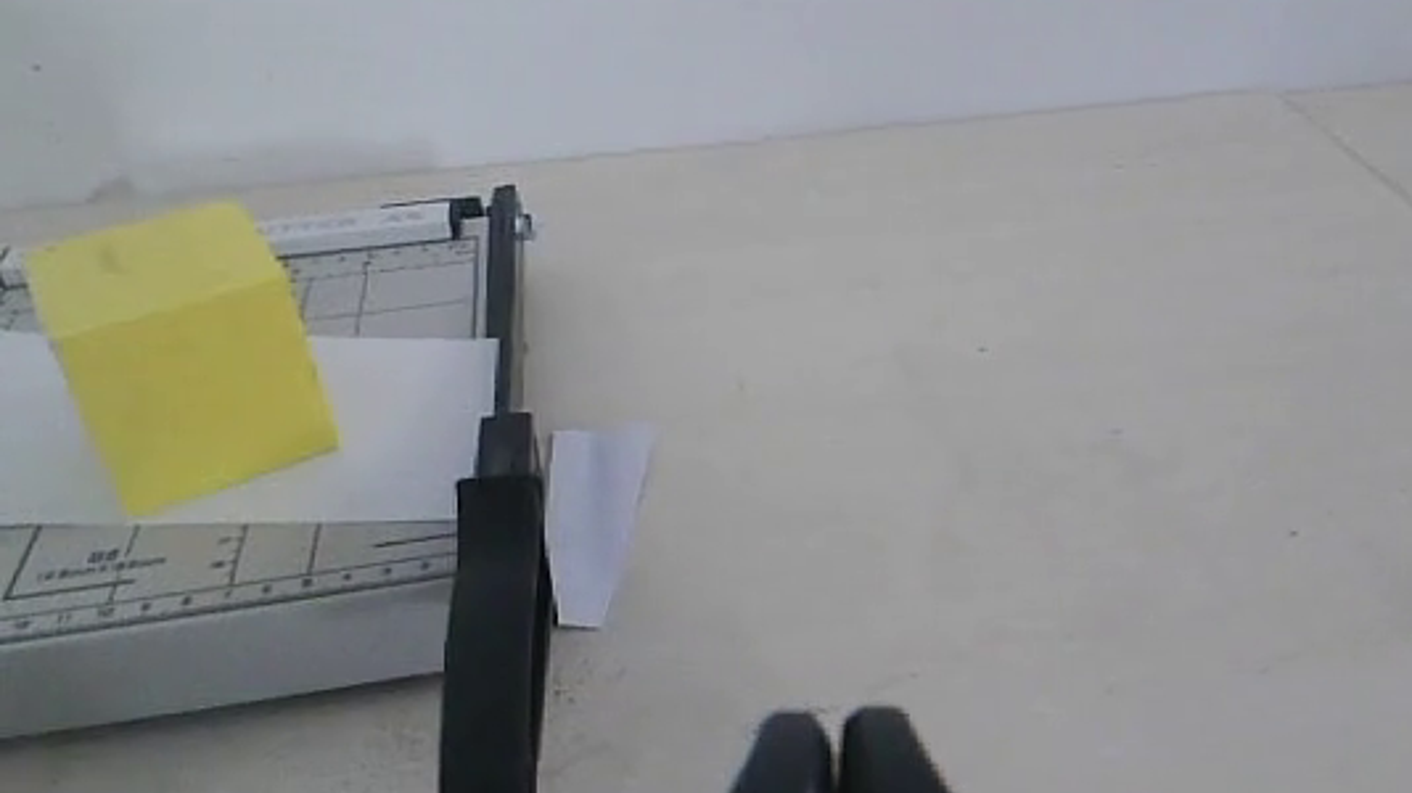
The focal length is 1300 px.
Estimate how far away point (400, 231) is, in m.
0.50
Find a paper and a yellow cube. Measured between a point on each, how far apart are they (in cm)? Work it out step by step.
Paper: pixel (408, 397), depth ≈ 41.5 cm
Yellow cube: pixel (167, 313), depth ≈ 34.8 cm
Difference in the image plane ≈ 4.5 cm
Depth difference = 41.5 - 34.8 = 6.7 cm
Straight-line distance = √(difference in the image plane² + depth difference²) = √(4.5² + 6.7²) = 8.1 cm
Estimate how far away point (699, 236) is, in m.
0.58
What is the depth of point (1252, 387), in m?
0.47
